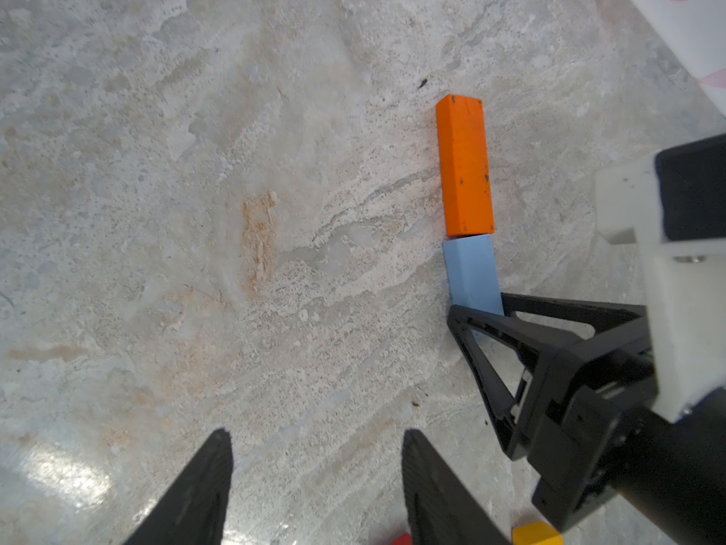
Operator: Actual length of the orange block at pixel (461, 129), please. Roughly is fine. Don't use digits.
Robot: Eighty-eight millimetres.
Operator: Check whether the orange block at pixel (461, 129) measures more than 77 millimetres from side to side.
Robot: Nope.
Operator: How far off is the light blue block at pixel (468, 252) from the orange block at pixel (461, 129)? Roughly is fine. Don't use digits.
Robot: Seventy-seven millimetres.
